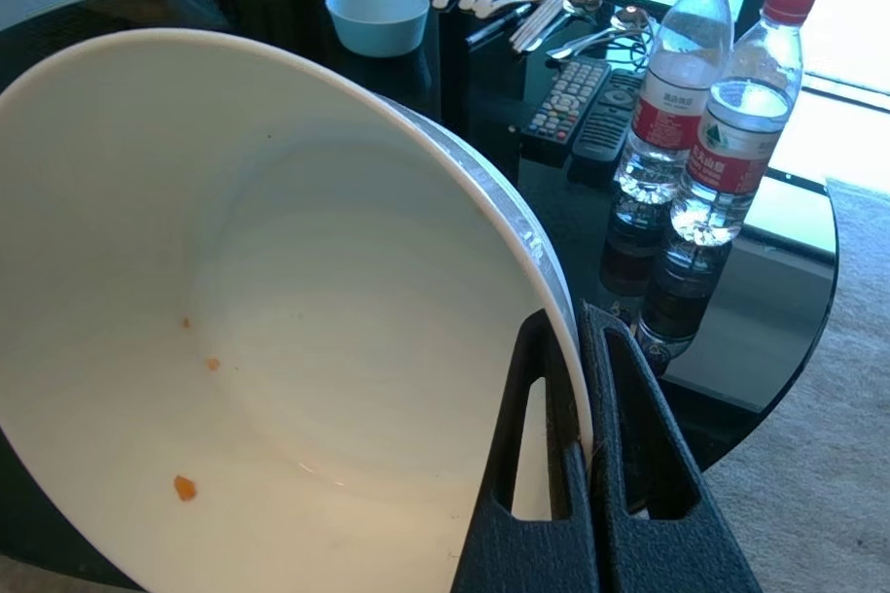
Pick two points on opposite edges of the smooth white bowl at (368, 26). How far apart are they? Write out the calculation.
True size: about 10.5 cm
Endpoints: (334, 26), (424, 26)
Apparent size = 424 - 334 = 90 px
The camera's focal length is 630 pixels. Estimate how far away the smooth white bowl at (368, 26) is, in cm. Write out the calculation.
Depth = focal length * true size / apparent size = 630 * 10.5 / 90 = 73.5 cm
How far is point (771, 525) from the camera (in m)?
0.878
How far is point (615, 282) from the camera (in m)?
0.530
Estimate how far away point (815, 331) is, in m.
0.510
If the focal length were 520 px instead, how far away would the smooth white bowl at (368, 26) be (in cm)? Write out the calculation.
Depth = focal length * true size / apparent size = 520 * 10.5 / 90 = 60.7 cm
